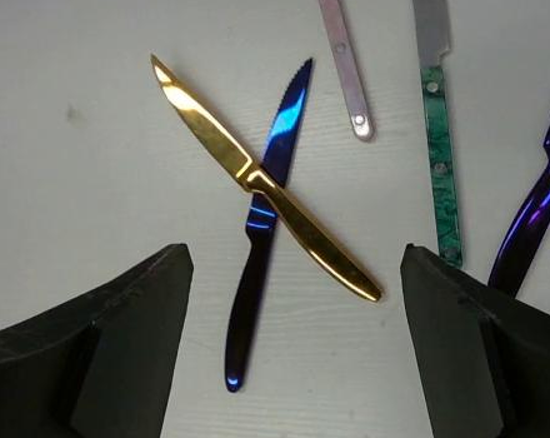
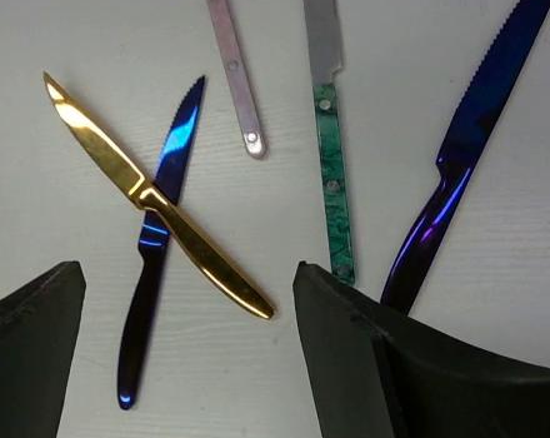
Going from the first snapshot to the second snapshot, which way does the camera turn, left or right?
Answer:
right
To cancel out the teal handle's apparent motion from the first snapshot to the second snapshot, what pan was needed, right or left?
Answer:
left
